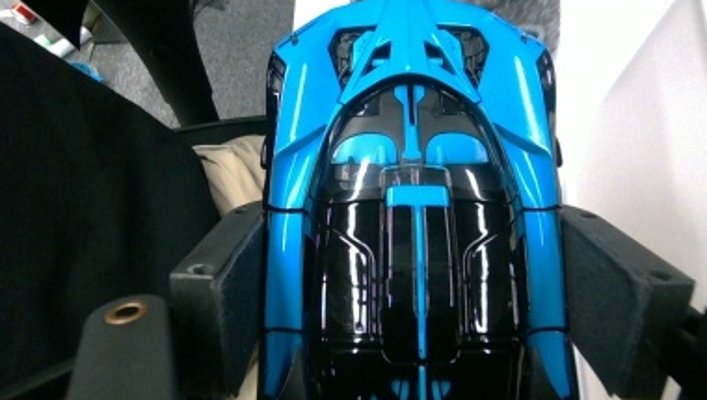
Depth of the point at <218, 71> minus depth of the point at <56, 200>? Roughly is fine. 0.93 m
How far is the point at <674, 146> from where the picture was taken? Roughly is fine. 0.26 m
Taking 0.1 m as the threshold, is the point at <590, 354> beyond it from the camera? No
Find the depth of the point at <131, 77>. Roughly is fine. 1.20 m
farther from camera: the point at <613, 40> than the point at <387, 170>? Yes
